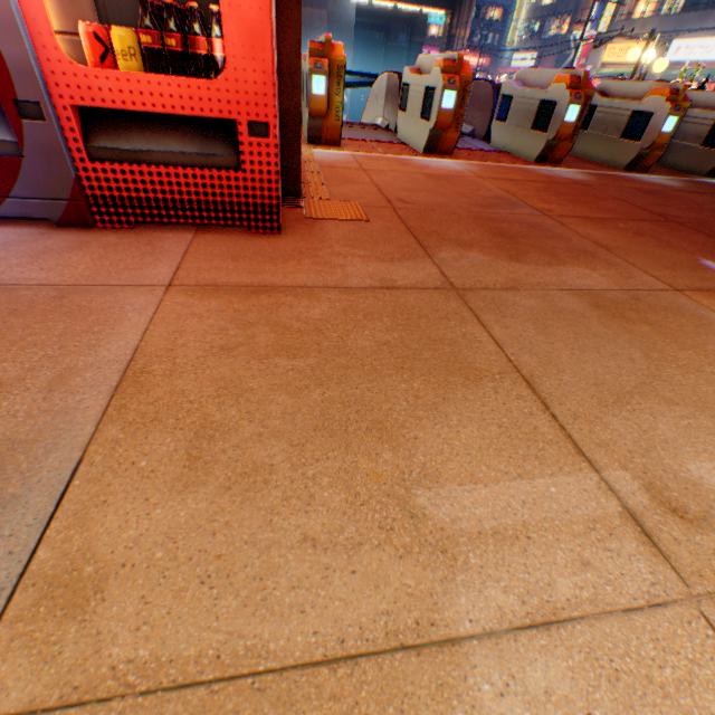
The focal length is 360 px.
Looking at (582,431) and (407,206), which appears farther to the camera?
(407,206)

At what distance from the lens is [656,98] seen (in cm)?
562

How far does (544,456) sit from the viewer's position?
113cm

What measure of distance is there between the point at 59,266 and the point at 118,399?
3.71 ft

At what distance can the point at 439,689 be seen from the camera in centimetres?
67

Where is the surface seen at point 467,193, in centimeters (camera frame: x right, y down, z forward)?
(118, -176, 383)

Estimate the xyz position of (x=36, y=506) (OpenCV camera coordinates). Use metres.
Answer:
(-0.78, 0.36, 0.87)

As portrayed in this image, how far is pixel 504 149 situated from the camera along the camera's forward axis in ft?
21.9

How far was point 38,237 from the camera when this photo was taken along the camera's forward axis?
6.65 ft

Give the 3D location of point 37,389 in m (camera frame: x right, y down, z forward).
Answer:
(-1.03, 0.10, 1.16)

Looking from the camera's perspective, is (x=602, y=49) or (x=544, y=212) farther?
(x=602, y=49)

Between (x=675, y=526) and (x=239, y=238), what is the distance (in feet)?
7.95

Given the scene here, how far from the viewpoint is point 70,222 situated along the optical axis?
2154mm

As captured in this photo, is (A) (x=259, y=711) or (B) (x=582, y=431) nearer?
(A) (x=259, y=711)

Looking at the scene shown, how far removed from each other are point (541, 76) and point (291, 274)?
22.1 ft

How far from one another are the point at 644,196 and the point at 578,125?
1752 mm

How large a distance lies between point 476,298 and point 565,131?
5.27 meters

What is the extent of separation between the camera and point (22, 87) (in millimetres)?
1754

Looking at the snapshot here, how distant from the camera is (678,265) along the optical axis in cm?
267

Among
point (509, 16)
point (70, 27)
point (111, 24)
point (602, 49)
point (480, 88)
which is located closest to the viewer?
point (70, 27)

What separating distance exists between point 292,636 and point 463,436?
72cm

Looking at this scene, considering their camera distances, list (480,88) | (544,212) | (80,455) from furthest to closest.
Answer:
1. (480,88)
2. (544,212)
3. (80,455)

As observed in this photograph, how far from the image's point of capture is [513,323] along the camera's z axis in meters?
1.77
